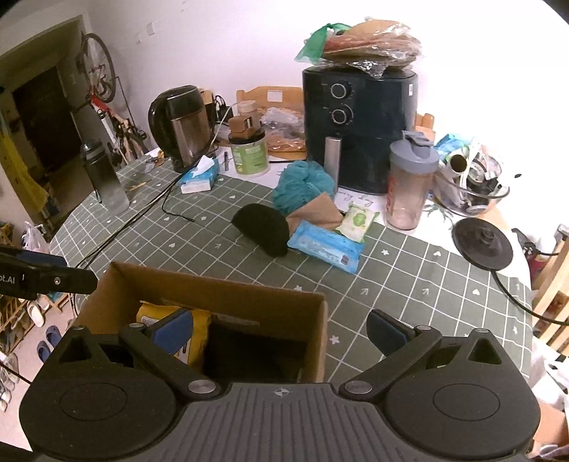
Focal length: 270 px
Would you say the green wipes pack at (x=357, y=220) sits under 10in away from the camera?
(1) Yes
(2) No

2

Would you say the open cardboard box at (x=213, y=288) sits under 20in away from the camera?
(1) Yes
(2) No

1

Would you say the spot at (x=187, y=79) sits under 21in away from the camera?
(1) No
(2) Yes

1

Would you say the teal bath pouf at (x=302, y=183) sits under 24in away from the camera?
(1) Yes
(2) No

1

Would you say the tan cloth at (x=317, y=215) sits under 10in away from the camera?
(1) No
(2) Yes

1

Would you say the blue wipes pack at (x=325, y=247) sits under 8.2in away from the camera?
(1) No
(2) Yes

1

